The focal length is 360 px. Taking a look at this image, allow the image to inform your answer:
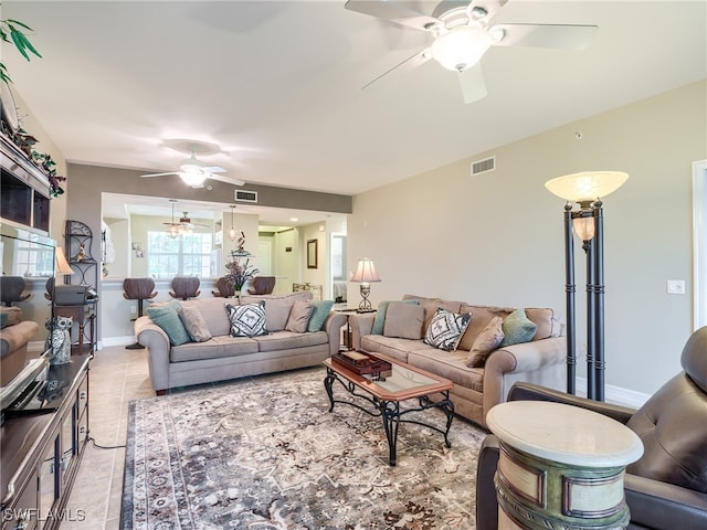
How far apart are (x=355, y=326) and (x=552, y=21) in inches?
127

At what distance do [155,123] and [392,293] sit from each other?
4.16 meters

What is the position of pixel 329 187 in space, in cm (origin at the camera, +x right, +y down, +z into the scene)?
(-44, -143, 659)

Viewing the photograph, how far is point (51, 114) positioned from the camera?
3361 millimetres

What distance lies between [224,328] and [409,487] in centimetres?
290

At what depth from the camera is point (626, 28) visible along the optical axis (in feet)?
7.16

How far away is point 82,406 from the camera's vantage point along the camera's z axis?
2232 millimetres

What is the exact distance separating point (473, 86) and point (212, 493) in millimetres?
2846

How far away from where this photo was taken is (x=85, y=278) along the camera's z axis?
5.05m

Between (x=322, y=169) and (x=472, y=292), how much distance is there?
2.79 m

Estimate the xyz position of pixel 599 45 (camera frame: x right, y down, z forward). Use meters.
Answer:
(1.62, -1.45, 2.37)

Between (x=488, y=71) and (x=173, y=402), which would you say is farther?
(x=173, y=402)

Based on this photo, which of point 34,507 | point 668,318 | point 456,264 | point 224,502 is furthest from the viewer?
point 456,264

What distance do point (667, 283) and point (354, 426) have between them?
2.89 m

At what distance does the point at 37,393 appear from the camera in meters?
1.70

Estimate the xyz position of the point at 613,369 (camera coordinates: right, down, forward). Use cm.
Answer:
(245, 98, 337)

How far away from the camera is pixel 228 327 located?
4227mm

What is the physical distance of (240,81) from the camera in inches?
109

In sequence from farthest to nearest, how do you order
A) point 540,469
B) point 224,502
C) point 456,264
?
point 456,264 → point 224,502 → point 540,469

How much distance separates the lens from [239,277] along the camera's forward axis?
511 centimetres

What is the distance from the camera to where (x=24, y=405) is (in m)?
1.55

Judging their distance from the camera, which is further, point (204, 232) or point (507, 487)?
point (204, 232)
